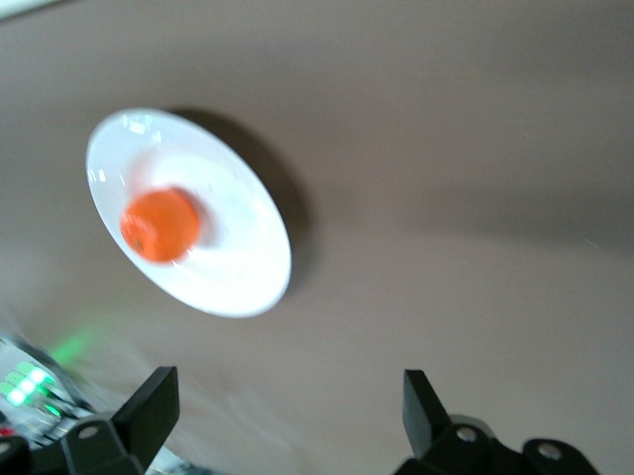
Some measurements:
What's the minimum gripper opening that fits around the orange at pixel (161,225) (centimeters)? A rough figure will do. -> roughly 8 centimeters
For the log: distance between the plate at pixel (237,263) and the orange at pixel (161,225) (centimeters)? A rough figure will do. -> Just about 9 centimeters.
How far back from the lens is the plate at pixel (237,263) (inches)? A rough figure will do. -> It's about 16 inches away.
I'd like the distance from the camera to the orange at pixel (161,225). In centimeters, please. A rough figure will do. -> Maybe 36 centimeters.
